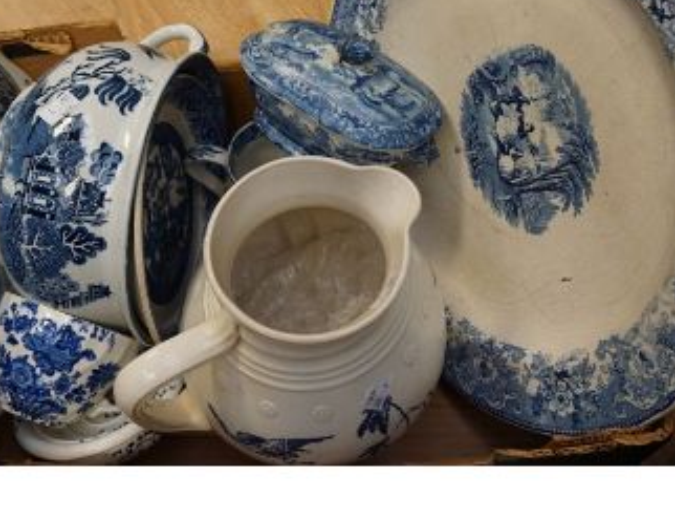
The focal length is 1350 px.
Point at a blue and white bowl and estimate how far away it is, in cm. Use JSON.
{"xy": [80, 175], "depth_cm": 96.5}
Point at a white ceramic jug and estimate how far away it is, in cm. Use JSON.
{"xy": [298, 368], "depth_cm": 86.3}
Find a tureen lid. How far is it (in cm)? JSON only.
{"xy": [338, 89], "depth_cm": 97.9}
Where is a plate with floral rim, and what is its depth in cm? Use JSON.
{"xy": [571, 131], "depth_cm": 98.6}
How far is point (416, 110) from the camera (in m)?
0.995
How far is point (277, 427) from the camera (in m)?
0.893
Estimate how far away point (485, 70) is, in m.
1.039
